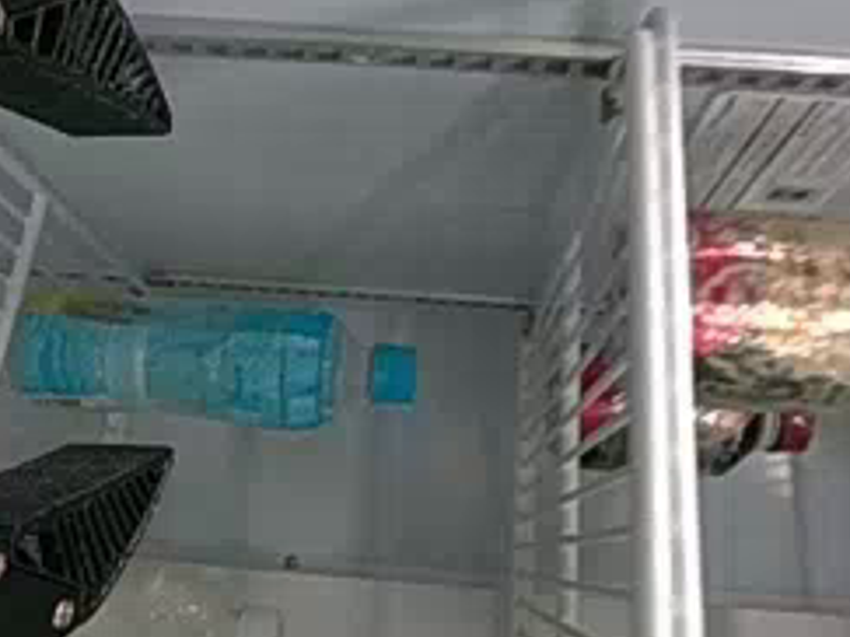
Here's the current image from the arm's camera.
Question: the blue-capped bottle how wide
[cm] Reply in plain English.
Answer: I'd say 5.7 cm.

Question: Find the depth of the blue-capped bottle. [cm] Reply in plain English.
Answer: Roughly 37.2 cm.

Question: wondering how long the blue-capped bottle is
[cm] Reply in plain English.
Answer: I'd put the blue-capped bottle at 19.9 cm.

